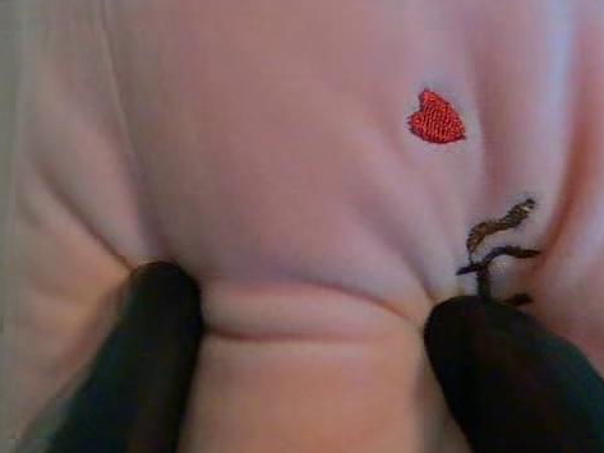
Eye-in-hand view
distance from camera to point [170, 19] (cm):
8.3
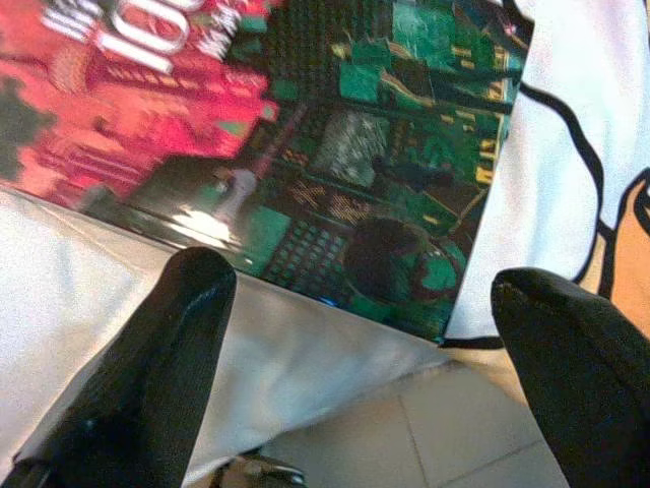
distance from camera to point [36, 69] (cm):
11.2
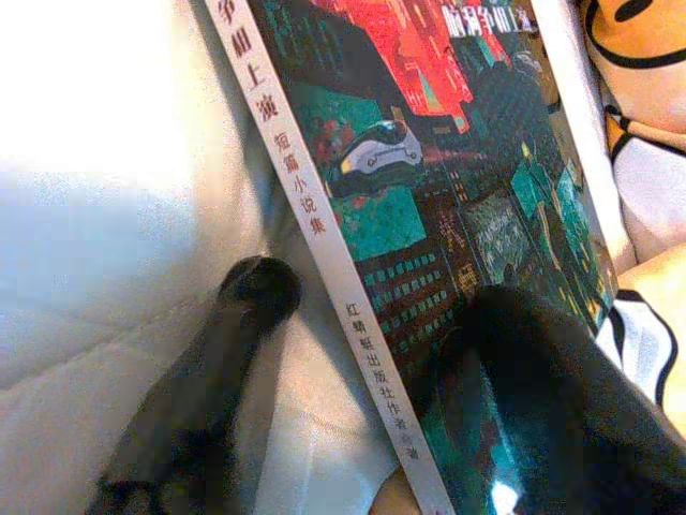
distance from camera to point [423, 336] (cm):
8.7
